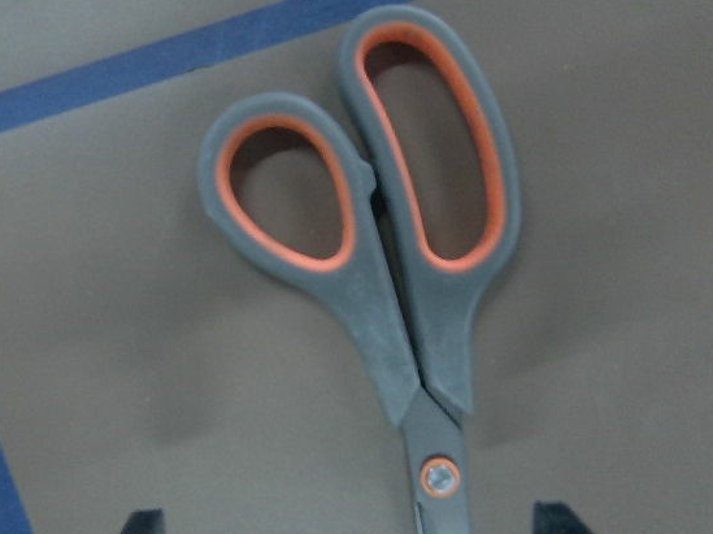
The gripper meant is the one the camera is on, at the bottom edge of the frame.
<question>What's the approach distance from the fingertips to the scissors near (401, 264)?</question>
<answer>0.9cm from the fingertips.</answer>
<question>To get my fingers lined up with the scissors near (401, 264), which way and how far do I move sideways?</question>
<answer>From here, 1.5cm right.</answer>
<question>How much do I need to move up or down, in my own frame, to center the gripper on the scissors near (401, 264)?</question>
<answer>I'd say 6.8cm up.</answer>
